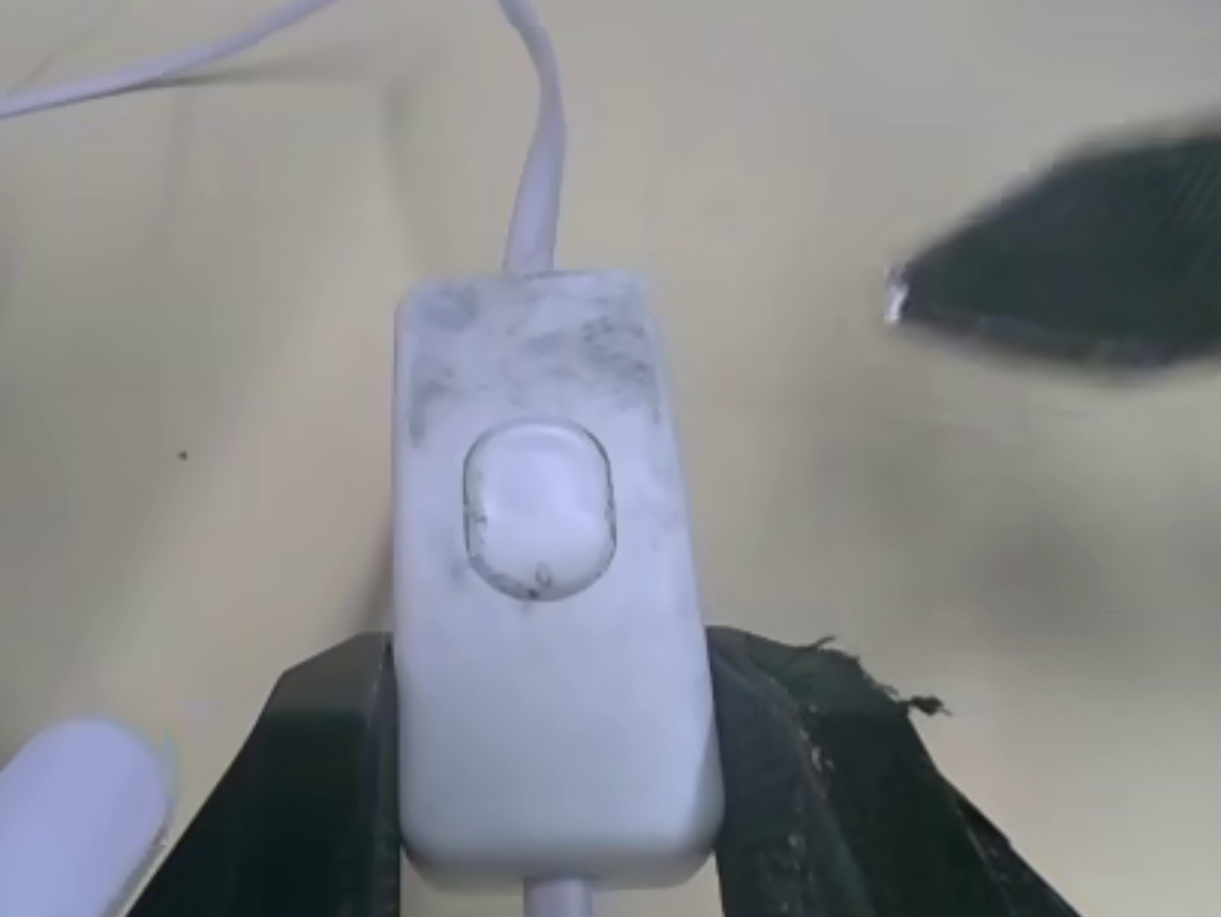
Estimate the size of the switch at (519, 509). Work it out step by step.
Physical size ~ 1.2 cm
Edges: (461, 509), (615, 509)
Apparent size = 615 - 461 = 154 px
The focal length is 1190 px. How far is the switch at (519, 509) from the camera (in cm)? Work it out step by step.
Depth = focal length * physical size / apparent size = 1190 * 1.2 / 154 = 9.3 cm
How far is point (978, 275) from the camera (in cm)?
13.7
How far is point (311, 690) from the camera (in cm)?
8.5
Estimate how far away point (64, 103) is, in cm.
34.1
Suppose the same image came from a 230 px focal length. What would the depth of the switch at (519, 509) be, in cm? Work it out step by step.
Depth = focal length * physical size / apparent size = 230 * 1.2 / 154 = 1.8 cm
